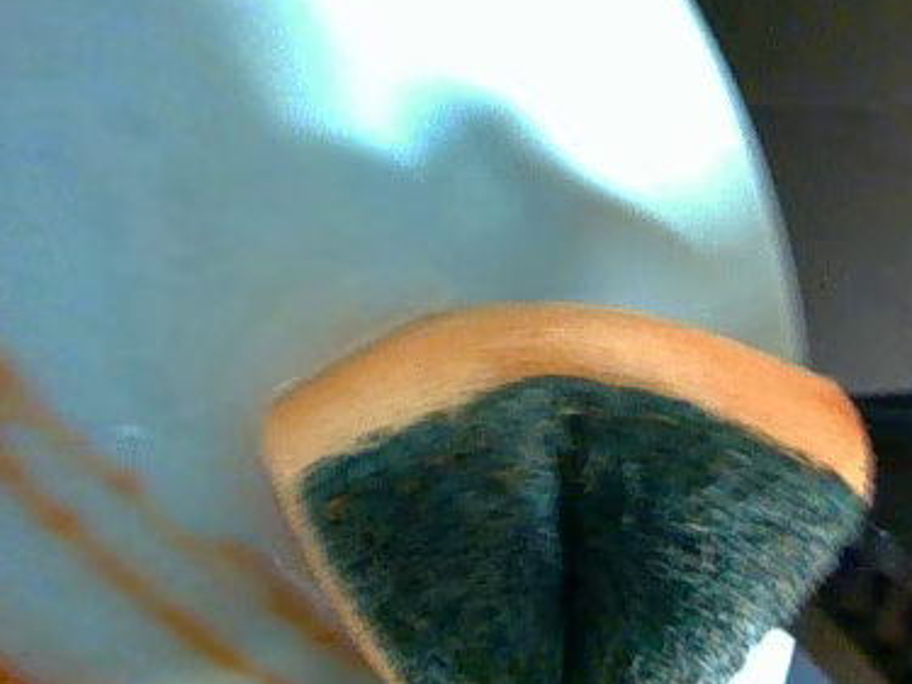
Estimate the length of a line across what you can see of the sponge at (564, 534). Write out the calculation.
Real size ≈ 5.2 cm
Edge pixels: (378, 669), (794, 368)
Apparent size = √((794 − 378)² + (669 − 368)²) = 513 px
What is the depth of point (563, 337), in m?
0.078
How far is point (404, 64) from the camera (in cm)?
7.6
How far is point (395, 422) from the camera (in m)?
0.071
